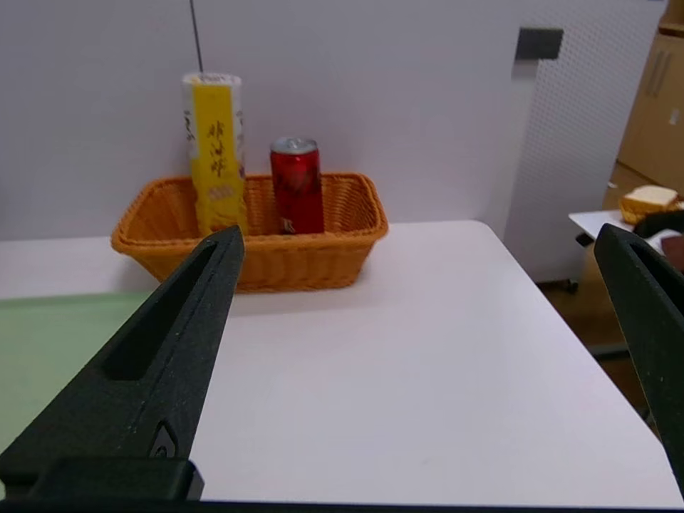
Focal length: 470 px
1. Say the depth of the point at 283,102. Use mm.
602
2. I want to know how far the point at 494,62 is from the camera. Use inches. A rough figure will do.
24
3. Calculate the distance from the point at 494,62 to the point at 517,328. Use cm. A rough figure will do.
35
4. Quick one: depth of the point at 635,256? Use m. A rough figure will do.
0.10
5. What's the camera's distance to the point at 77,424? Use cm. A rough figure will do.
7
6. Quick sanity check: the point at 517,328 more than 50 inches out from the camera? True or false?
False.
